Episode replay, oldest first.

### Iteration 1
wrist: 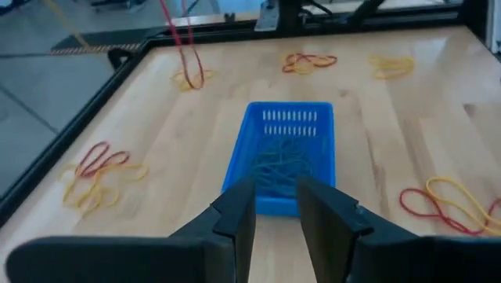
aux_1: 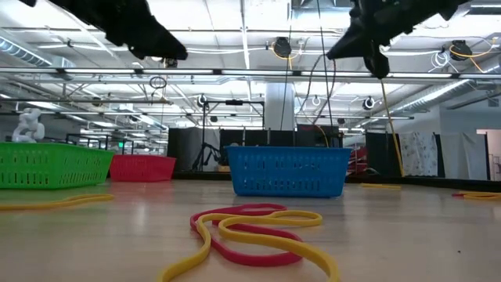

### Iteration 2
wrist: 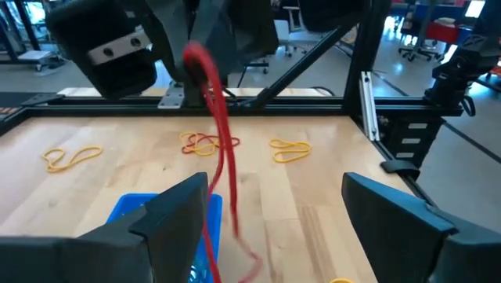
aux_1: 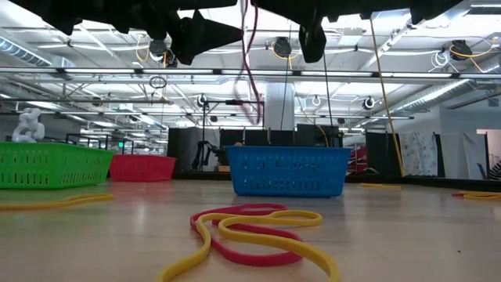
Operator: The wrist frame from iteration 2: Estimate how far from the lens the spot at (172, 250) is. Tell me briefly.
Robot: It's about 7 cm away.
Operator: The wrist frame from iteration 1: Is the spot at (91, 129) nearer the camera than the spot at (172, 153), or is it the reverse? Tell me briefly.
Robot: The spot at (172, 153) sits closer.
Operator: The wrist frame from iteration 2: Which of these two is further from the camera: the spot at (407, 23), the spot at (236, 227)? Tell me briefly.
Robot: The spot at (407, 23) is the more distant one.
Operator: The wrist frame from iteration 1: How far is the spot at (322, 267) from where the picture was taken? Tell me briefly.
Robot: Maybe 8 cm.
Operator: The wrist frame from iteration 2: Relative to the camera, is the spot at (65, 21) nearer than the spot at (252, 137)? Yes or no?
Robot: Yes
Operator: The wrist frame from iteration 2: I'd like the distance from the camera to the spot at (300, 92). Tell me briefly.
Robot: Roughly 69 cm.
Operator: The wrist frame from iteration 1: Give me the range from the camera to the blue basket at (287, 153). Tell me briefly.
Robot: Depth: 35 cm.
